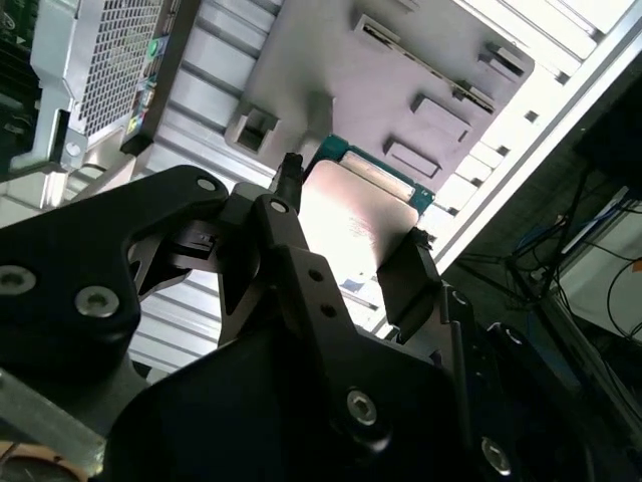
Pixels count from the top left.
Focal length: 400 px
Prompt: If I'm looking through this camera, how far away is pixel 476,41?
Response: 34.0 centimeters

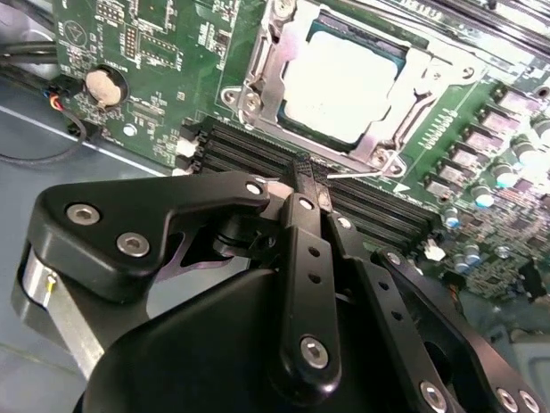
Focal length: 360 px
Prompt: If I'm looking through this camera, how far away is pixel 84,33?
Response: 17.6 centimeters

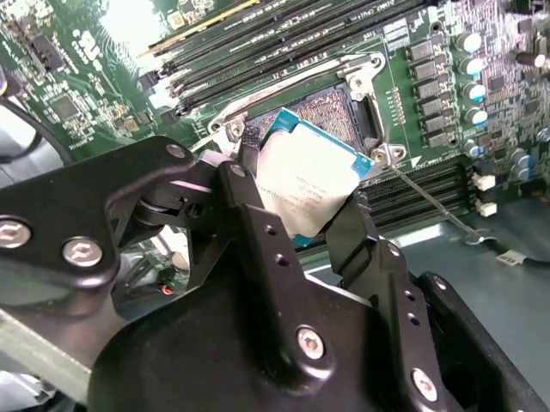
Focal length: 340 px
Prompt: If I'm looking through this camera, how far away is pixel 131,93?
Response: 18.8 centimeters

